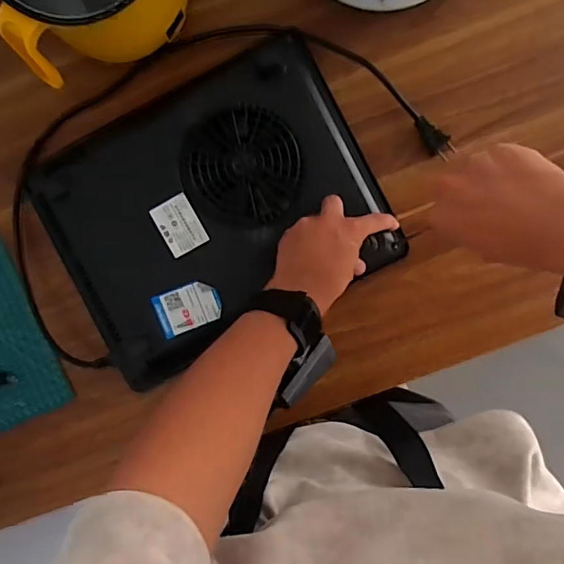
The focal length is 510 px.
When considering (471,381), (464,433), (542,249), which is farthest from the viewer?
(471,381)

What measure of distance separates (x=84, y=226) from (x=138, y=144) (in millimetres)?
100

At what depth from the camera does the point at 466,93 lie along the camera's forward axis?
549mm

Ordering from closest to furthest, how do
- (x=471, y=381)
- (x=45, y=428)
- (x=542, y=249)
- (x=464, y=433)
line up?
(x=542, y=249)
(x=464, y=433)
(x=45, y=428)
(x=471, y=381)

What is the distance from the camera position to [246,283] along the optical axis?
52.4cm

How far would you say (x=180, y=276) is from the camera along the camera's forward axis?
519mm

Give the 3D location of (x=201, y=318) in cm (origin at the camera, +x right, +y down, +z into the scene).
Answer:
(-8.2, 3.7, 52.2)

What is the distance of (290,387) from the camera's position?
399 mm

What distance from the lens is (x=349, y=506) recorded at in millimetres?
326

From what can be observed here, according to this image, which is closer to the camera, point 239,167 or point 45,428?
point 239,167

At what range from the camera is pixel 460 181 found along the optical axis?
1.116 ft

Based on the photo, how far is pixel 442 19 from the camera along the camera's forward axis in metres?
0.547

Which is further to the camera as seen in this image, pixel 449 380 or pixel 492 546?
pixel 449 380

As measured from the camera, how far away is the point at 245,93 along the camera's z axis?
0.521 m

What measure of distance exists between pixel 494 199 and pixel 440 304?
25.9 centimetres

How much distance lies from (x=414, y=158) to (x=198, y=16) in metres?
0.288

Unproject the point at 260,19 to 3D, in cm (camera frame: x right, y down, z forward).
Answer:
(-2.5, -30.3, 57.8)

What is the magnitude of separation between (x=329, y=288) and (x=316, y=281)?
1.6 cm

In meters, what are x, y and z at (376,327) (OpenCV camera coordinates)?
(0.108, 0.051, 0.573)

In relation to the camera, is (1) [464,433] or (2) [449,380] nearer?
(1) [464,433]

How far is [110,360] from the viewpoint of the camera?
56.0 centimetres

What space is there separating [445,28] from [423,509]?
1.601ft

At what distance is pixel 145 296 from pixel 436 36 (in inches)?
16.56
